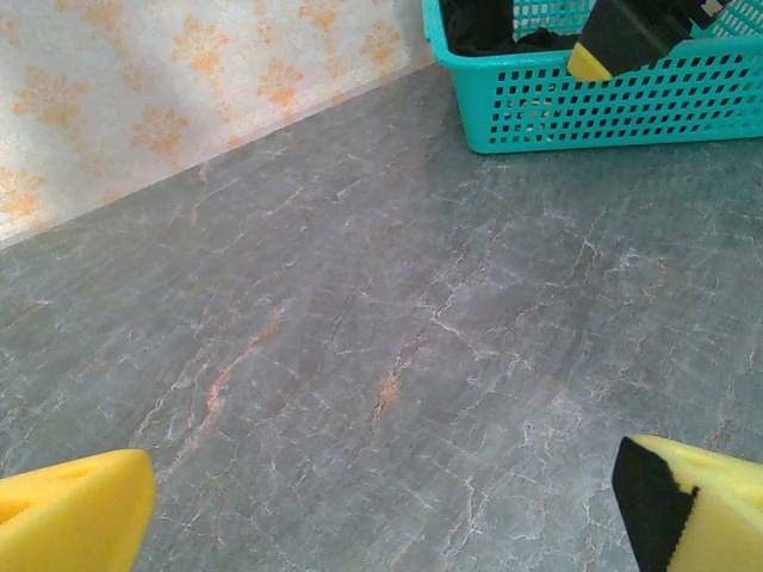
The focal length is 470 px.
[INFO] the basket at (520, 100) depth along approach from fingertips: 13.9 in
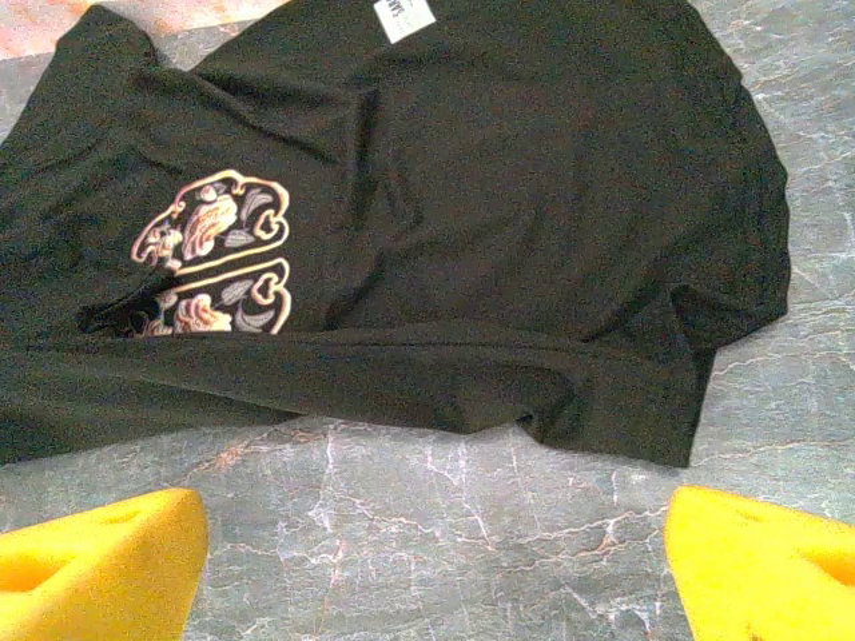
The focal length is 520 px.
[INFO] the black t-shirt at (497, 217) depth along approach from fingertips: 8.2 in
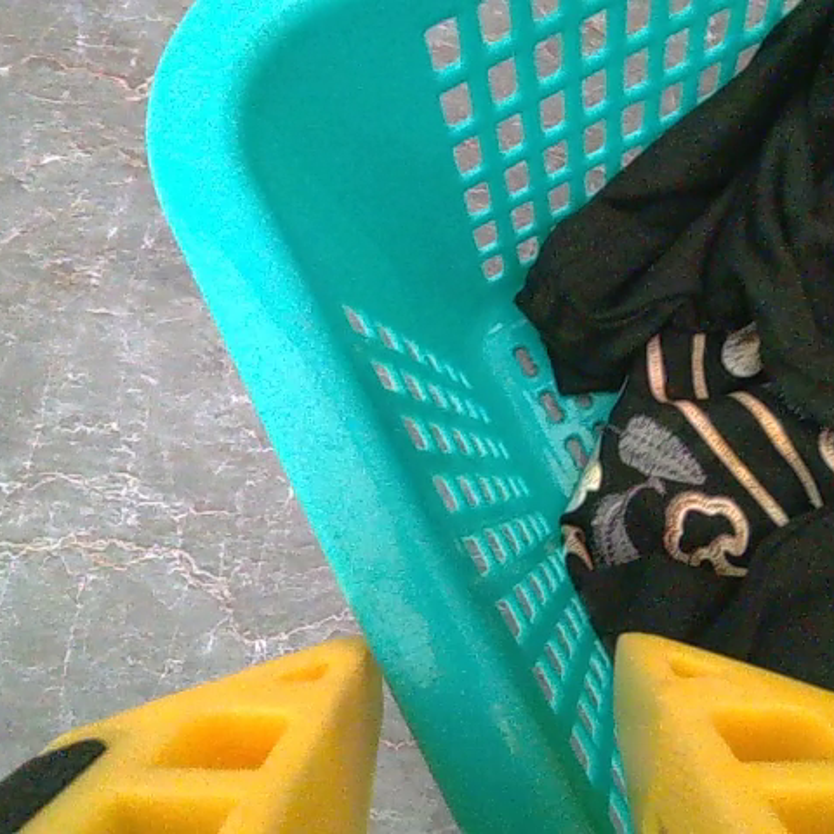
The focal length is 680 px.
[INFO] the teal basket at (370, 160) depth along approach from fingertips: 2.5 in
